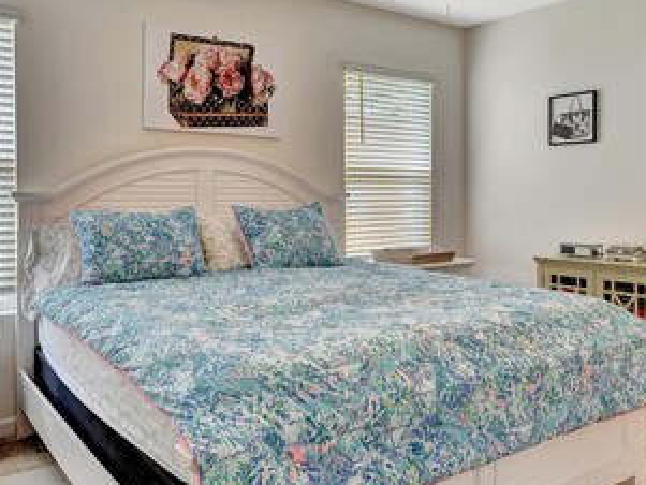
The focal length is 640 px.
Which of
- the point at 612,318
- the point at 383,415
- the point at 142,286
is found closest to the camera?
the point at 383,415

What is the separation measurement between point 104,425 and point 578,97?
3.65m

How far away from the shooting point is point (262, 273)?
129 inches

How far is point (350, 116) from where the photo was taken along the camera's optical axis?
451cm

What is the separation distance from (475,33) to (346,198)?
179cm

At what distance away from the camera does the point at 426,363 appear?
5.88 ft

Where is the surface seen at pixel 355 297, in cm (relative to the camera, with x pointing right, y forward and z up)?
(13, 252, -22)

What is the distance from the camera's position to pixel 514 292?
2.56 metres

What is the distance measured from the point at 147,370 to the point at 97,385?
0.45m

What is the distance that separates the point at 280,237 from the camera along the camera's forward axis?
3.53 m

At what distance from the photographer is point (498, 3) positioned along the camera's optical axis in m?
4.41

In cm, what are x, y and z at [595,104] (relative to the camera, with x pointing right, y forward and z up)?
(180, 418, 91)

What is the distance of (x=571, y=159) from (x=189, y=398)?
3.63 m

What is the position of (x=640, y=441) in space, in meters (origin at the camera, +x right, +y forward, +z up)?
(1.25, 2.48, -0.78)

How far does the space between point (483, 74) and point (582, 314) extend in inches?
123

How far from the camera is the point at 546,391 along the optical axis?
202cm

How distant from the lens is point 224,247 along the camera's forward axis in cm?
347

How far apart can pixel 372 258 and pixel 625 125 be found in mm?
1871

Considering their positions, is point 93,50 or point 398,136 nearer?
point 93,50

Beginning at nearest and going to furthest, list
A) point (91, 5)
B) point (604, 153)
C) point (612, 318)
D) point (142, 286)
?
1. point (612, 318)
2. point (142, 286)
3. point (91, 5)
4. point (604, 153)

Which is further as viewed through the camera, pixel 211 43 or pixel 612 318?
pixel 211 43

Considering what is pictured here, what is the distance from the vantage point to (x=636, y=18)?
155 inches
